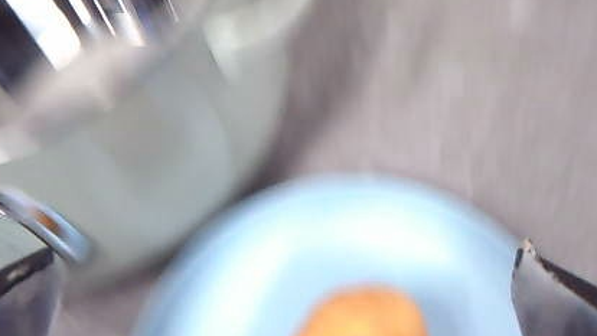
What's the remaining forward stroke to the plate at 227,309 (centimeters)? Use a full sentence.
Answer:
Along the tool axis, the plate at 227,309 sits beyond the tool tip by 15.3 centimeters.
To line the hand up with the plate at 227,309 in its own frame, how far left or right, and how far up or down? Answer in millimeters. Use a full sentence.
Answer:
Aligning the claw with the plate at 227,309 in gripper coordinates takes 30 millimeters to the left and 121 millimeters down.
